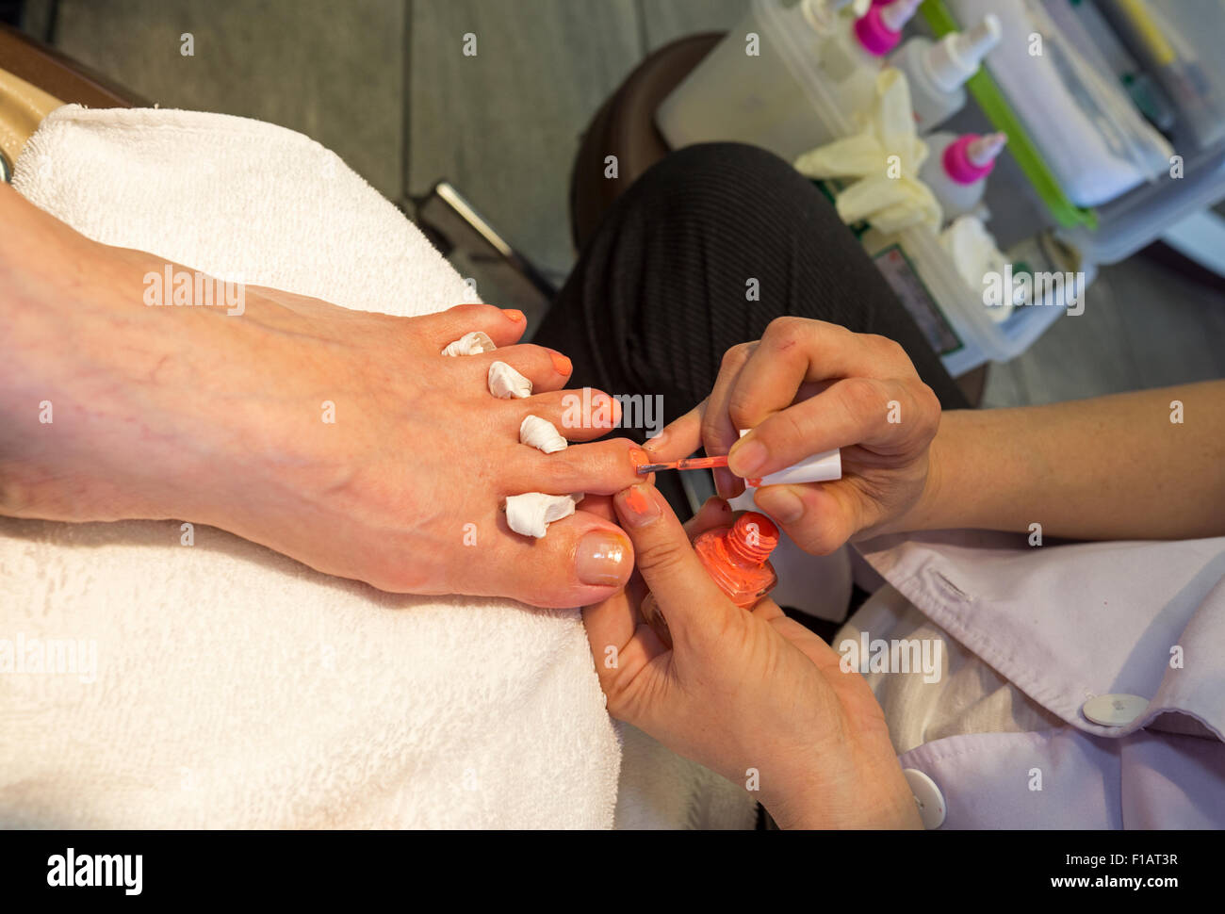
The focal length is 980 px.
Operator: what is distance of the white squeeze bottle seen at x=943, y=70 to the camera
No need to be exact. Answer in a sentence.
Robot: The depth of the white squeeze bottle seen at x=943, y=70 is 51 centimeters.
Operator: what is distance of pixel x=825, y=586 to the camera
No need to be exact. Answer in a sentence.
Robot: The depth of pixel x=825, y=586 is 40 centimeters.
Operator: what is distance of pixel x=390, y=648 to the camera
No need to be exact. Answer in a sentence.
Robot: The depth of pixel x=390, y=648 is 29 centimeters.
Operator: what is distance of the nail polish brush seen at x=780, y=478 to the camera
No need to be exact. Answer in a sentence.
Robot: The depth of the nail polish brush seen at x=780, y=478 is 31 centimeters.
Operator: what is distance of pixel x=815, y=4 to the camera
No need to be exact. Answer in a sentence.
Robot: The depth of pixel x=815, y=4 is 49 centimeters.
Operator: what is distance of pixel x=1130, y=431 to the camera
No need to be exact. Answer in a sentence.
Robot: The depth of pixel x=1130, y=431 is 37 centimeters.
